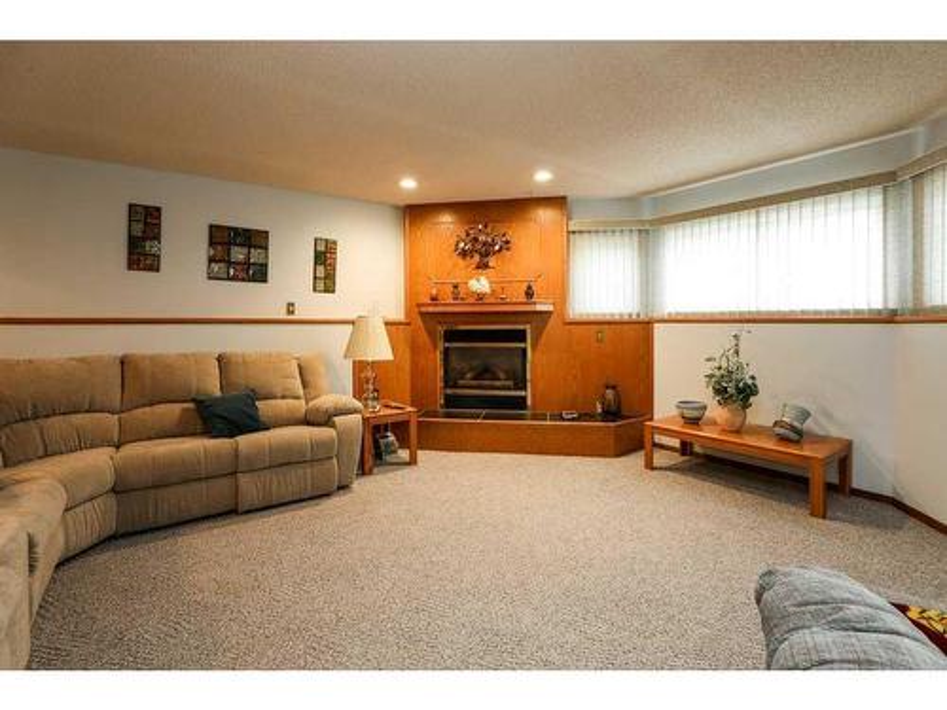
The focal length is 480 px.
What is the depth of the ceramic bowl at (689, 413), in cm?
380.1
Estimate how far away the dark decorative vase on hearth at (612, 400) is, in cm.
460.9
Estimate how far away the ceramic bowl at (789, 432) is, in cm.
322.1
